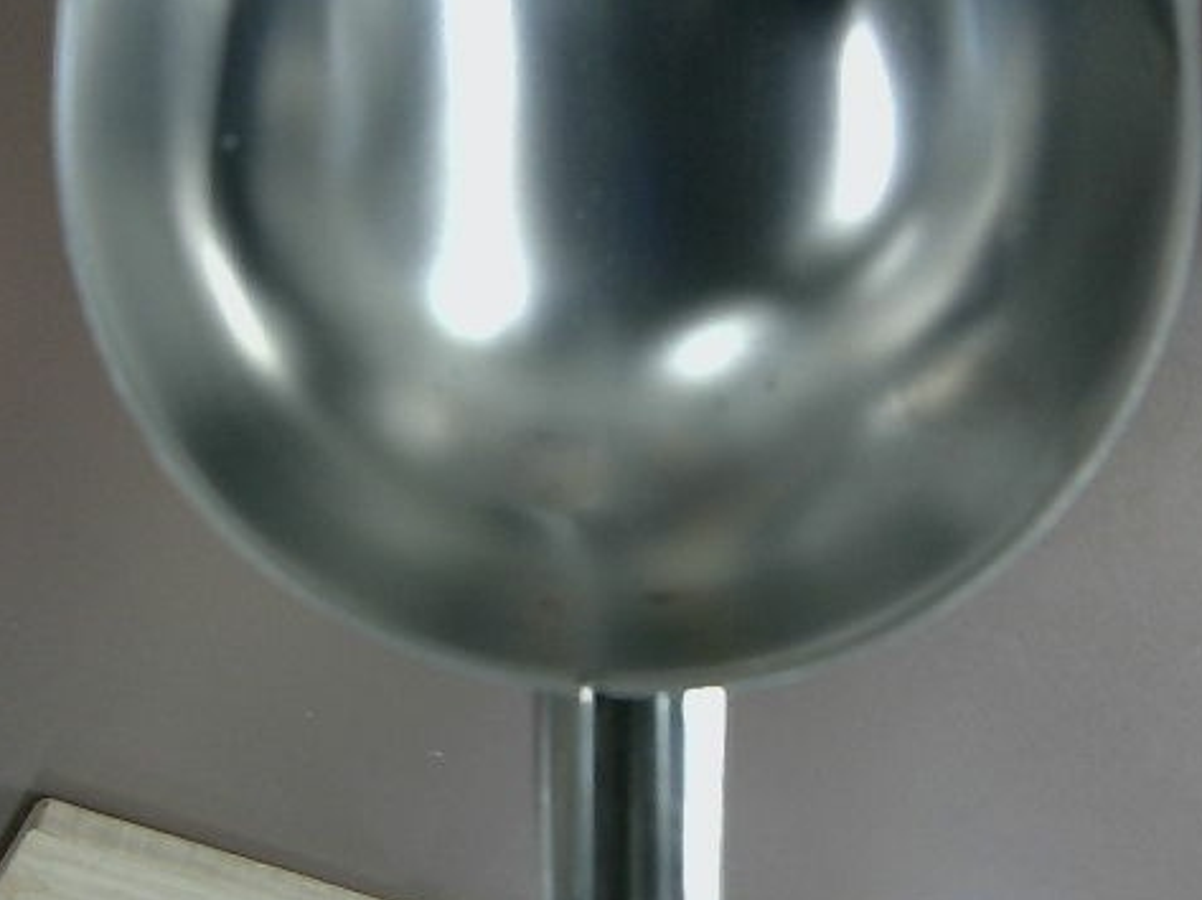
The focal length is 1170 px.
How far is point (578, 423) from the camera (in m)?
0.132
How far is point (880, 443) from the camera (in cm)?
13.4
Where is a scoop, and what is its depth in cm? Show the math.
Position in the image: (626, 237)
Endpoints: (143, 422), (1114, 422)
Size in the image = 1114 - 143 = 971 px
Real size ~ 11.8 cm
Distance = focal length * real size / size in the image = 1170 * 11.8 / 971 = 14.2 cm
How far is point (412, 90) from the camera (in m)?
0.133
